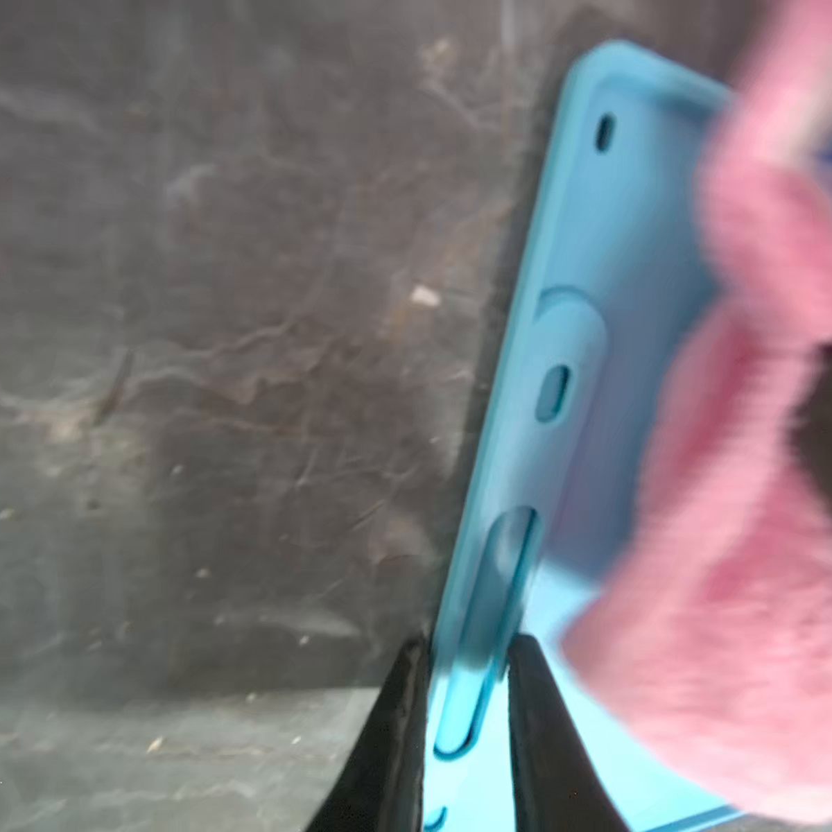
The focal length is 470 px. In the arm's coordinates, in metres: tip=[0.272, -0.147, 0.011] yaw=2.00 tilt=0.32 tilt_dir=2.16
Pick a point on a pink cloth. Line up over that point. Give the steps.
Pink cloth: pixel (758, 715)
Where the gripper would land: (459, 669)
Offset right in the picture: about 0.041 m
Offset up in the picture: about 0.011 m, ignoring height (the point only appears below the landing spot because of the viewpoint)
Picture right, in the arm's axes = (cos(yaw), sin(yaw)) = (cos(2.00), sin(2.00)) = (-0.416, 0.909)
Picture up, in the arm's axes = (-sin(yaw), cos(yaw)) = (-0.909, -0.416)
Move = offset right * picture right + offset up * picture up = 0.041 * (-0.416, 0.909) + 0.011 * (-0.909, -0.416) = (-0.027, 0.033) m
Target = tip + move = (0.272, -0.147) + (-0.027, 0.033) = (0.245, -0.114) m
Distance to move = sqrt((-0.027)^2 + 0.033^2) = 0.043 m
Lined up before moving (within 0.02 m)? 0.043 >= 0.02, so no
